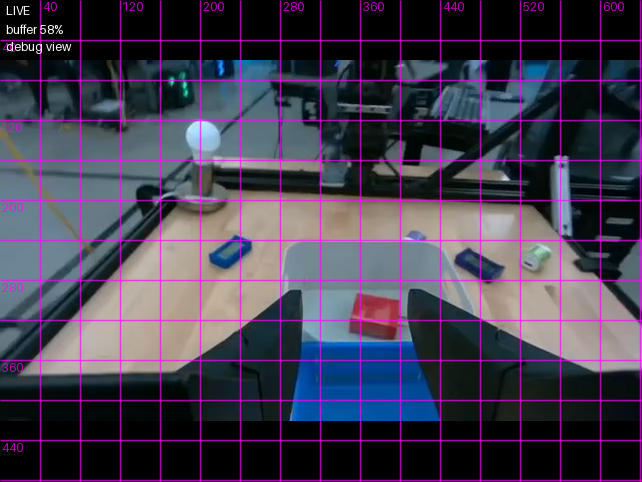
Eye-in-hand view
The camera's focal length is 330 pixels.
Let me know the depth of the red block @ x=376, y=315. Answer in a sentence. In camera coordinates, the red block @ x=376, y=315 has a depth of 38 cm.
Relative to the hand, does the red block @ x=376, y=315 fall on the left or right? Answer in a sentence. The red block @ x=376, y=315 lies to the gripper's right.
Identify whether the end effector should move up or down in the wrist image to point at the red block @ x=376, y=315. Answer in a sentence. In the wrist camera image, pointing straight at the red block @ x=376, y=315 requires the gripper to move down.
